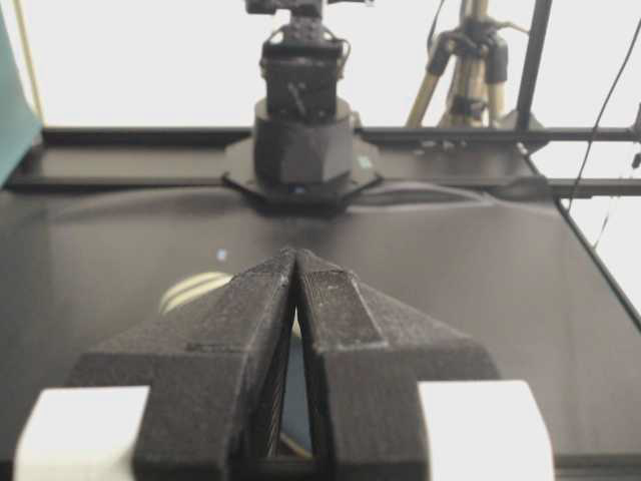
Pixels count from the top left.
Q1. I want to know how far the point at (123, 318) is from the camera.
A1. ~60.9cm

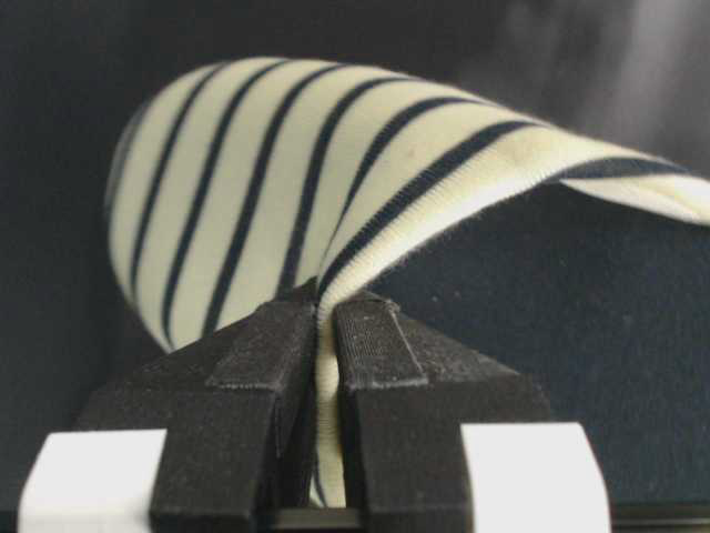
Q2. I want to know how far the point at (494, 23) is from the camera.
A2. ~26.2cm

